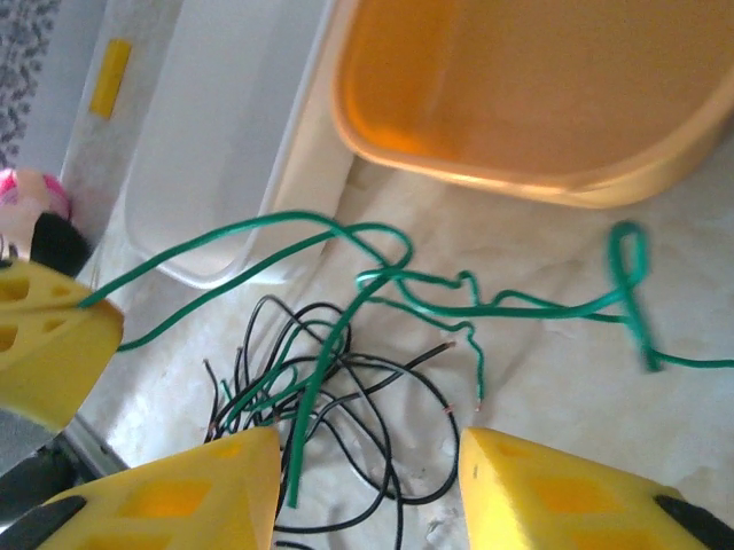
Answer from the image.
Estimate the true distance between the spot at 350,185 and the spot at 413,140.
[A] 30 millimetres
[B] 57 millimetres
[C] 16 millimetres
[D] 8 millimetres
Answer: [B] 57 millimetres
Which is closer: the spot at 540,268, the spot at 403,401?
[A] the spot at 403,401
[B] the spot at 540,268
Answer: [B] the spot at 540,268
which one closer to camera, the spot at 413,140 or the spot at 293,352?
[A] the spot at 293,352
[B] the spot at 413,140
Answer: [B] the spot at 413,140
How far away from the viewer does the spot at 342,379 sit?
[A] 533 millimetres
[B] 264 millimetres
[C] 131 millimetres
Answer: [B] 264 millimetres
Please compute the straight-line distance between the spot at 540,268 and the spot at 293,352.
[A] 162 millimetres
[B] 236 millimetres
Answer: [A] 162 millimetres
